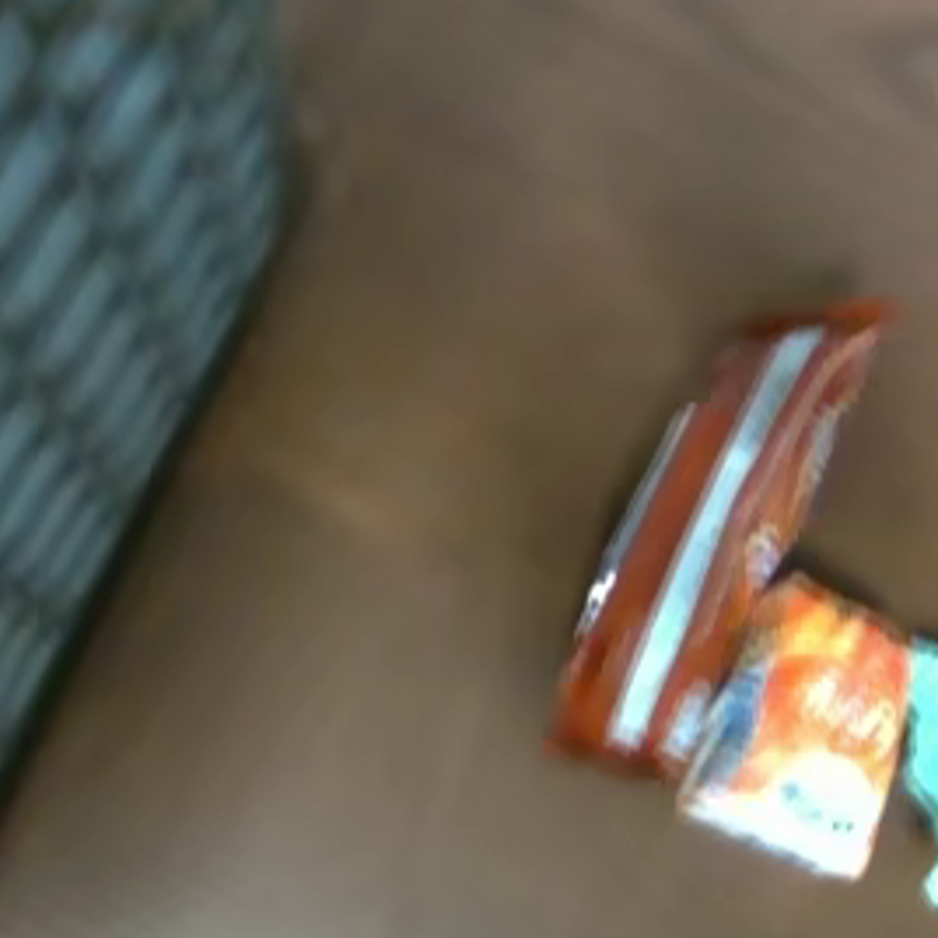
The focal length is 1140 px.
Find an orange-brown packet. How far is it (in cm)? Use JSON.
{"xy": [715, 512], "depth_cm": 34.6}
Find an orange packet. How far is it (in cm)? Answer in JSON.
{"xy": [792, 764], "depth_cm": 32.7}
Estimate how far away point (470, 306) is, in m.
0.396
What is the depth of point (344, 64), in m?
0.418
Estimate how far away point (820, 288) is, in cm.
40.4
